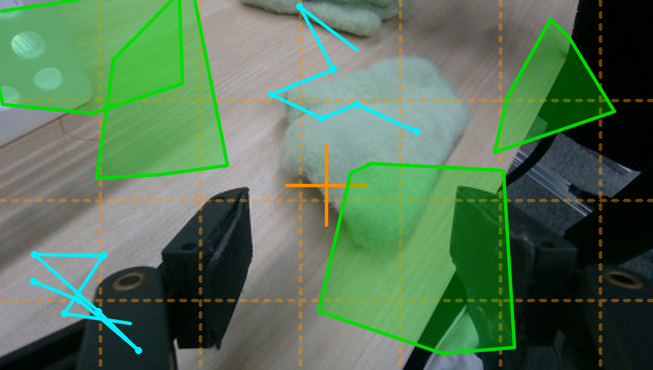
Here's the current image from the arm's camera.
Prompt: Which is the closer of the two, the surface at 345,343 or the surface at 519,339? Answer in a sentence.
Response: Looking at the surface at 345,343 and the surface at 519,339, the camera sits closer to the surface at 519,339.

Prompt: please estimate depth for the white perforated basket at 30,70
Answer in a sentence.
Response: The distance from the camera to the white perforated basket at 30,70 is 11.4 centimeters.

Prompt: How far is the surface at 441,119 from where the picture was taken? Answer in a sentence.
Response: The camera's distance to the surface at 441,119 comes out to 17.5 centimeters.

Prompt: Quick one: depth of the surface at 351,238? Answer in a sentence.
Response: The camera depth at the surface at 351,238 is 14.8 centimeters.

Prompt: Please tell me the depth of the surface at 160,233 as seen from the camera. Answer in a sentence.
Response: From where the picture was taken, the surface at 160,233 is about 12.7 centimeters away.

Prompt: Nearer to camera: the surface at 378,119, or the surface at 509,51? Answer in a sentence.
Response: For the surface at 378,119 versus the surface at 509,51, closer to the camera is the surface at 378,119.

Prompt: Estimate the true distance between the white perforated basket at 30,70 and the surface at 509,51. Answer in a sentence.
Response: The real-world distance between the white perforated basket at 30,70 and the surface at 509,51 is approximately 29.1 centimeters.

